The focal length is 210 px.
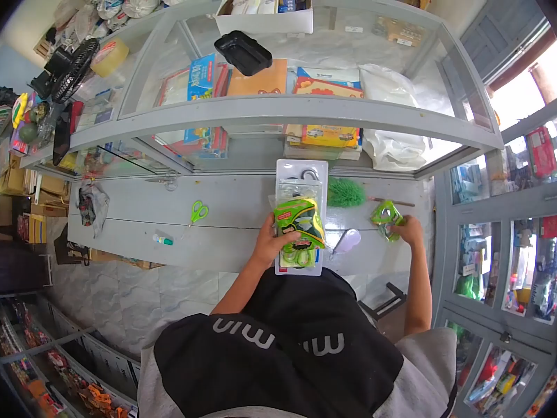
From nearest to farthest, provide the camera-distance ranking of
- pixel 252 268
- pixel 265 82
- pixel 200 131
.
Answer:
pixel 252 268
pixel 200 131
pixel 265 82

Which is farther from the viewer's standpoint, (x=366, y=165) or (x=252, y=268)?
(x=366, y=165)

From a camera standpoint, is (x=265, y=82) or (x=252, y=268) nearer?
(x=252, y=268)

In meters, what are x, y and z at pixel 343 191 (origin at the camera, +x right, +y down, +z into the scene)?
(0.175, -0.047, 0.564)

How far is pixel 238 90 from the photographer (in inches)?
22.33

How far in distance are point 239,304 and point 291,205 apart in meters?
0.217

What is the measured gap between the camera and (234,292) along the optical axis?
1.261 ft

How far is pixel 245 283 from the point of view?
15.30 inches

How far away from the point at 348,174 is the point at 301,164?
245 millimetres

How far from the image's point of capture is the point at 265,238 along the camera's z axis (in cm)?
40.7

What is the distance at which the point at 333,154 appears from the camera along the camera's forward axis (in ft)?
1.900

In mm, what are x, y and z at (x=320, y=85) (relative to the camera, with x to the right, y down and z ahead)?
(128, -379, 573)

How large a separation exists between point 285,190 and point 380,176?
1.183ft

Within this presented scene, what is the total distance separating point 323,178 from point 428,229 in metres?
1.475

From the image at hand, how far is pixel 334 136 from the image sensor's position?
0.546m

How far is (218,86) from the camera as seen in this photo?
0.544 metres

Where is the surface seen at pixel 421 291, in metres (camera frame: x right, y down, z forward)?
(0.307, 0.182, 0.363)

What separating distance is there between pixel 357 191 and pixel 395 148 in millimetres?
201

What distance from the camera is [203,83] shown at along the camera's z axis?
51.2 cm

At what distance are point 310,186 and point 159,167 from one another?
1.790 feet

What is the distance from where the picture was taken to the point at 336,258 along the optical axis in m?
1.261

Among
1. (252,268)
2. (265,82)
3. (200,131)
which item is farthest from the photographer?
(265,82)

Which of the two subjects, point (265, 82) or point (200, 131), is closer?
point (200, 131)
